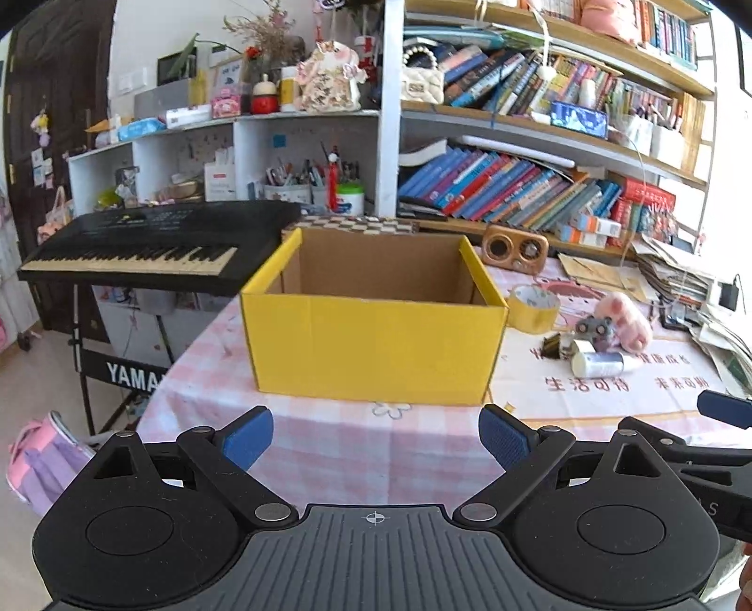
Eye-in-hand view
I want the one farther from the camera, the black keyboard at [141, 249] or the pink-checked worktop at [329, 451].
the black keyboard
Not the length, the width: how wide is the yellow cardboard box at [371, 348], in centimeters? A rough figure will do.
24 cm
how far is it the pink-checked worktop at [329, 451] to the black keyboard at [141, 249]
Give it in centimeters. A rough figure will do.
69 cm
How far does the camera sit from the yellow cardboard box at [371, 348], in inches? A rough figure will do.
12 in
